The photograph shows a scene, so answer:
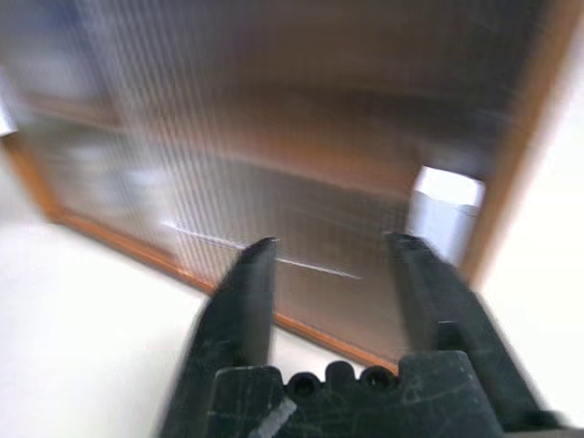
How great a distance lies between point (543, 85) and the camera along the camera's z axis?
4.83 inches

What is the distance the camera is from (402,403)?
0.06 m

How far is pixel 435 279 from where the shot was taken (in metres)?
0.09

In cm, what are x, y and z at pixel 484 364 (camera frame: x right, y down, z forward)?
(3.8, 2.8, 6.8)

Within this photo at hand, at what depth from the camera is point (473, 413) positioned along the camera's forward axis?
54mm

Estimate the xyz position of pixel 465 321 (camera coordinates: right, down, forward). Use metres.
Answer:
(0.038, 0.022, 0.075)

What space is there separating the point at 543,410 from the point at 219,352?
0.06 m

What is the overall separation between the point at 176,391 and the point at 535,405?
6.6 cm

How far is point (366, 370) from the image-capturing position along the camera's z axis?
66mm

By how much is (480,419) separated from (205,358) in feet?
0.17

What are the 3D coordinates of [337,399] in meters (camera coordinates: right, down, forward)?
(0.009, 0.031, 0.061)

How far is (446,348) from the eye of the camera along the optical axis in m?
0.07

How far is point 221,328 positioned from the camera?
0.08 meters

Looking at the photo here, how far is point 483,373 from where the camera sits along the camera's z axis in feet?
0.22

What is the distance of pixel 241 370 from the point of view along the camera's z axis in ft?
0.22
